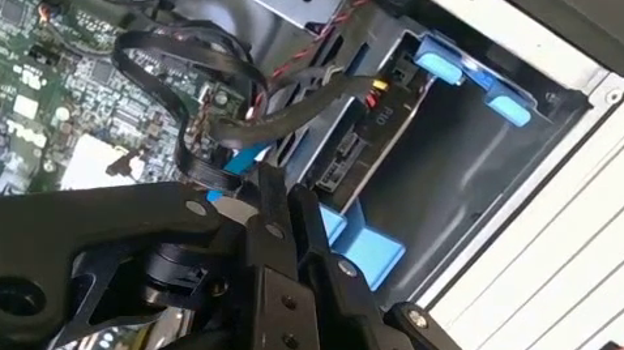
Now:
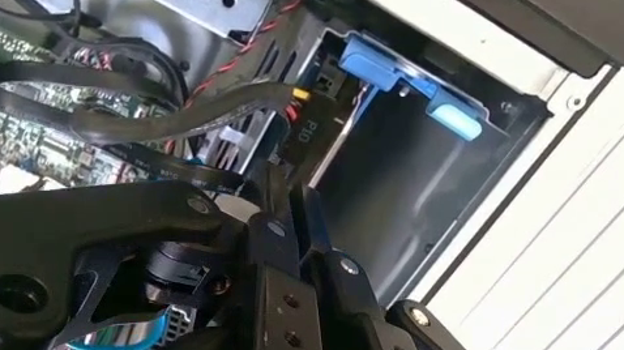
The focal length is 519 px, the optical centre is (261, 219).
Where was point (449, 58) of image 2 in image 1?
[508, 57]
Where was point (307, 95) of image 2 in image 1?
[385, 86]
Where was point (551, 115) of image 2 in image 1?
[591, 107]
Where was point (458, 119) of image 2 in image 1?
[511, 108]
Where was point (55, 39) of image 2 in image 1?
[130, 19]
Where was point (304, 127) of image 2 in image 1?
[382, 112]
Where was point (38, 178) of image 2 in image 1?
[111, 146]
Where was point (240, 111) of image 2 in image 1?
[333, 102]
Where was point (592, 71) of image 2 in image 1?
out of view
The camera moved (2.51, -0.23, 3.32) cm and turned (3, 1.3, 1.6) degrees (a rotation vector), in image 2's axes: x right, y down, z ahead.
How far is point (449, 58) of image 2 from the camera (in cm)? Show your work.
Same point in image 1: (508, 57)
Lens distortion: small
Without the rotation = (508, 57) rotated by (-3, -1.3, -1.6) degrees = (486, 81)
Shift in x = 486 - 449 = 37 px
Pixels from centre = 486 - 261 = 225 px
Depth = (focal length × move right - pixels from centre × move ahead) / shift = (519 × 2.51 - 225 × 3.32) / 37 = (1302.69 - 747) / 37 = 555.69 / 37 = 15.0 cm
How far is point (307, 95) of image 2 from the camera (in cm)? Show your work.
Same point in image 1: (385, 86)
Lens distortion: small
Without the rotation = (385, 86) rotated by (-3, -1.3, -1.6) degrees = (368, 112)
Shift in x = 368 - 307 = 61 px
Pixels from centre = 368 - 261 = 107 px
Depth = (focal length × move right - pixels from centre × move ahead) / shift = (519 × 2.51 - 107 × 3.32) / 61 = (1302.69 - 355.24) / 61 = 947.45 / 61 = 15.5 cm
